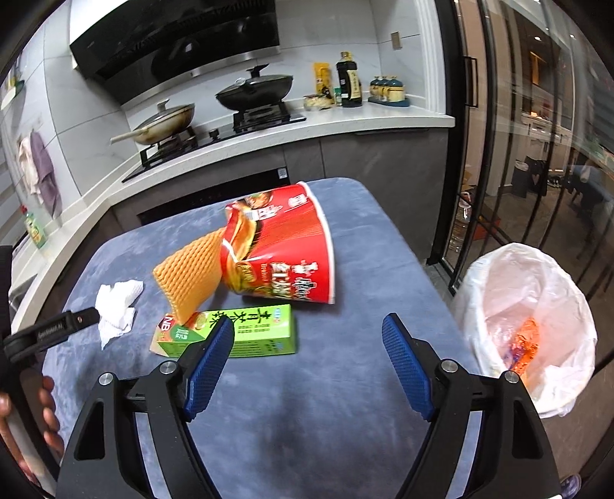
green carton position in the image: (245, 330)
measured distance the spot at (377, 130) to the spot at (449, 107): 0.354 metres.
